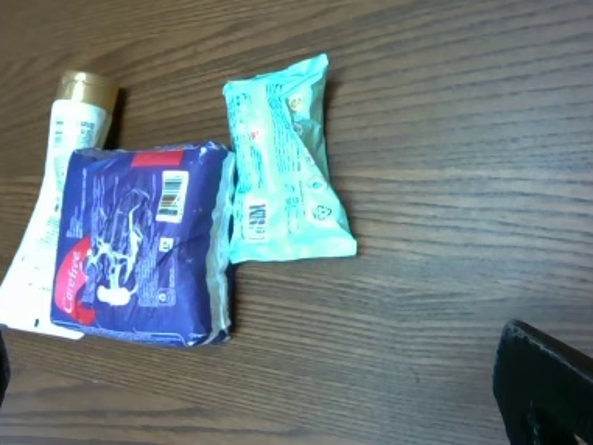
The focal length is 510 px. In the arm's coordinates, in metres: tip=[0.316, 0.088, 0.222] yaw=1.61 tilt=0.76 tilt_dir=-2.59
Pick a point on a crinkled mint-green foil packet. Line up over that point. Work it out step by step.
Crinkled mint-green foil packet: pixel (285, 165)
Spot straight below the gripper: (413, 296)
Error right in the picture ≈ -0.070 m
Error up in the picture ≈ 0.081 m
Picture right, in the arm's axes = (cos(yaw), sin(yaw)) = (cos(1.61), sin(1.61)) = (-0.039, 0.999)
Picture up, in the arm's axes = (-sin(yaw), cos(yaw)) = (-0.999, -0.039)
Move = error right * picture right + error up * picture up = -0.070 * (-0.039, 0.999) + 0.081 * (-0.999, -0.039) = (-0.078, -0.073) m
New position = tip + move = (0.316, 0.088) + (-0.078, -0.073) = (0.238, 0.015) m
Length of the move = sqrt((-0.078)^2 + (-0.073)^2) = 0.107 m
Lined up to begin with (within 0.02 m)? 0.107 >= 0.02, so no
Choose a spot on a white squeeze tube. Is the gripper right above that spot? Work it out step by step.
White squeeze tube: pixel (72, 126)
Spot straight below the gripper: (413, 296)
Error right in the picture ≈ -0.242 m
Error up in the picture ≈ 0.124 m
Picture right, in the arm's axes = (cos(yaw), sin(yaw)) = (cos(1.61), sin(1.61)) = (-0.039, 0.999)
Picture up, in the arm's axes = (-sin(yaw), cos(yaw)) = (-0.999, -0.039)
Move = error right * picture right + error up * picture up = -0.242 * (-0.039, 0.999) + 0.124 * (-0.999, -0.039) = (-0.114, -0.247) m
New position = tip + move = (0.316, 0.088) + (-0.114, -0.247) = (0.202, -0.159) m
Length of the move = sqrt((-0.114)^2 + (-0.247)^2) = 0.272 m
Lined up (within 0.02 m)? 0.272 >= 0.02, so no
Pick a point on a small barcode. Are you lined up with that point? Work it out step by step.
Small barcode: pixel (170, 196)
Spot straight below the gripper: (413, 296)
Error right in the picture ≈ -0.137 m
Error up in the picture ≈ 0.060 m
Picture right, in the arm's axes = (cos(yaw), sin(yaw)) = (cos(1.61), sin(1.61)) = (-0.039, 0.999)
Picture up, in the arm's axes = (-sin(yaw), cos(yaw)) = (-0.999, -0.039)
Move = error right * picture right + error up * picture up = -0.137 * (-0.039, 0.999) + 0.060 * (-0.999, -0.039) = (-0.055, -0.139) m
New position = tip + move = (0.316, 0.088) + (-0.055, -0.139) = (0.261, -0.051) m
Length of the move = sqrt((-0.055)^2 + (-0.139)^2) = 0.149 m
Lined up (within 0.02 m)? 0.149 >= 0.02, so no
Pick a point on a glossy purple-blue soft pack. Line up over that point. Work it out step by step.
Glossy purple-blue soft pack: pixel (143, 243)
Spot straight below the gripper: (413, 296)
Error right in the picture ≈ -0.155 m
Error up in the picture ≈ 0.031 m
Picture right, in the arm's axes = (cos(yaw), sin(yaw)) = (cos(1.61), sin(1.61)) = (-0.039, 0.999)
Picture up, in the arm's axes = (-sin(yaw), cos(yaw)) = (-0.999, -0.039)
Move = error right * picture right + error up * picture up = -0.155 * (-0.039, 0.999) + 0.031 * (-0.999, -0.039) = (-0.025, -0.156) m
New position = tip + move = (0.316, 0.088) + (-0.025, -0.156) = (0.291, -0.068) m
Length of the move = sqrt((-0.025)^2 + (-0.156)^2) = 0.158 m
Lined up to begin with (within 0.02 m)? 0.158 >= 0.02, so no
